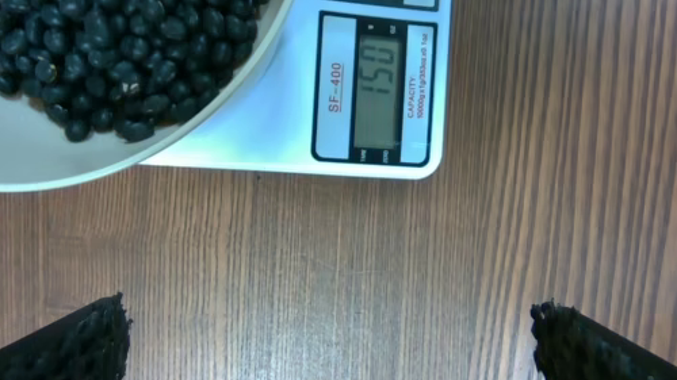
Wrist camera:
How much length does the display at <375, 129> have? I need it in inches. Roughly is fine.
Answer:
2 in
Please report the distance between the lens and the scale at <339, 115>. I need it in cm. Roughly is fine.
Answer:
20 cm
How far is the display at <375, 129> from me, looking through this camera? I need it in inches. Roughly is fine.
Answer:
8 in
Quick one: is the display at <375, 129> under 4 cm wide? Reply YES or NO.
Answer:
YES
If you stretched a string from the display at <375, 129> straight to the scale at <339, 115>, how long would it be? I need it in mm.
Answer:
18 mm
